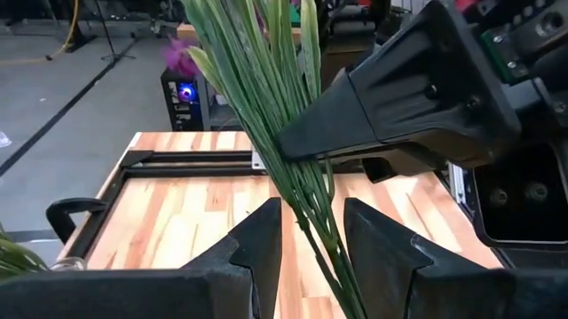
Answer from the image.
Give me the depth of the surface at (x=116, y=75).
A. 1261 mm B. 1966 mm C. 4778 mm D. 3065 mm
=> D
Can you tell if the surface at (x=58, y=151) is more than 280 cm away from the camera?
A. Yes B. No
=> B
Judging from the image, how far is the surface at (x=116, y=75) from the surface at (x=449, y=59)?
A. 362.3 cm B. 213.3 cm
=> A
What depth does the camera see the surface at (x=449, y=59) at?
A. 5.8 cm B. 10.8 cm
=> B
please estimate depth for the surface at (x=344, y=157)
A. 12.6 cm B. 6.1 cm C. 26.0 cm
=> A
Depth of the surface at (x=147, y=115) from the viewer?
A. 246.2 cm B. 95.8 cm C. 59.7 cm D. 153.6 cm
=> A
